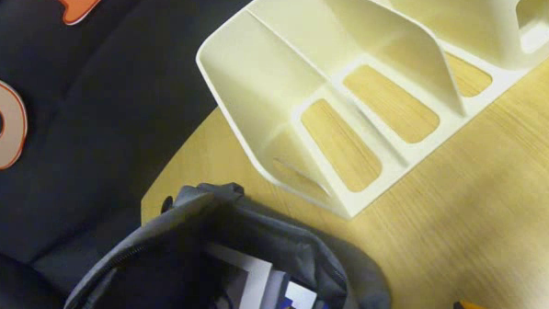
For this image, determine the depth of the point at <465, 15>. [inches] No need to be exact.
9
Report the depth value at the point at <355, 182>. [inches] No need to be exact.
12
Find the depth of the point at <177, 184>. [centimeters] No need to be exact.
64
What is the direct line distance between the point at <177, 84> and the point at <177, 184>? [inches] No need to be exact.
10
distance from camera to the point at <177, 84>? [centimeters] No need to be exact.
59
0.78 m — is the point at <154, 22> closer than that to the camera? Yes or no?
Yes
